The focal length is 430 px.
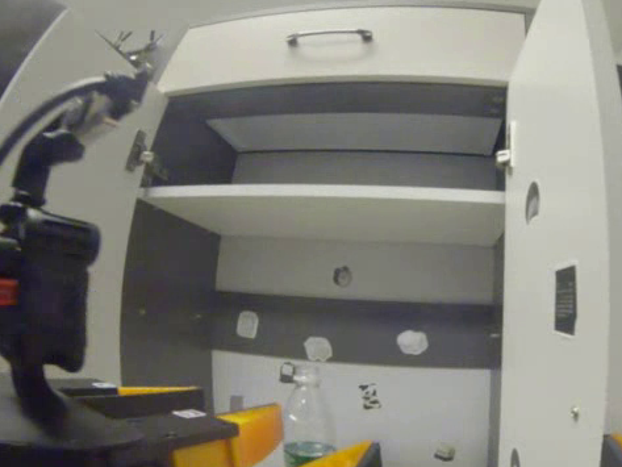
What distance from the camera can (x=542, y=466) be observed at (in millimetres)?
209

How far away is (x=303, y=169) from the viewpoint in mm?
816

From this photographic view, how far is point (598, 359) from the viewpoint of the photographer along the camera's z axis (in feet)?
0.49

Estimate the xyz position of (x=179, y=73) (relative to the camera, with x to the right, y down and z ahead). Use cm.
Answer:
(-22.4, -26.9, 59.2)

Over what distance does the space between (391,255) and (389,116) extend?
29.8 cm

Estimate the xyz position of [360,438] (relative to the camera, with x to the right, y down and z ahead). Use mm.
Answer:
(65, 435, 713)

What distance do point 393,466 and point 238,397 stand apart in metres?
0.33

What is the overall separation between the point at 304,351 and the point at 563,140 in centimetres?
65.0

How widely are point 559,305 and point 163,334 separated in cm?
59.5

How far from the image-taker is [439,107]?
0.53 meters

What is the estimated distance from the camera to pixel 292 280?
0.80 metres

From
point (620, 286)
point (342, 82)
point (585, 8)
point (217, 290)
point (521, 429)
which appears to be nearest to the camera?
point (620, 286)

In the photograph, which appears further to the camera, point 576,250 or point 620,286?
point 576,250

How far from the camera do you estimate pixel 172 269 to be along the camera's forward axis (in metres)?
0.68

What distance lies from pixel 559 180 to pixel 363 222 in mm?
382

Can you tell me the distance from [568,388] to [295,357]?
629 mm

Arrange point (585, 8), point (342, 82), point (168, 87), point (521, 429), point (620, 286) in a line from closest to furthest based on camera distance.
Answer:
point (620, 286) < point (585, 8) < point (521, 429) < point (342, 82) < point (168, 87)

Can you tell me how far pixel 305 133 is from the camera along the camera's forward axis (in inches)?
28.37

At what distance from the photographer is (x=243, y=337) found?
0.79 m

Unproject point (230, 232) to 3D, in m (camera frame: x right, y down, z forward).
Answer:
(-0.155, -0.005, 0.799)

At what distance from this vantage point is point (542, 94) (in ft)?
0.93

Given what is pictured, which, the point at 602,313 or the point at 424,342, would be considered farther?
the point at 424,342

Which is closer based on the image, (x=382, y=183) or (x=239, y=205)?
(x=239, y=205)
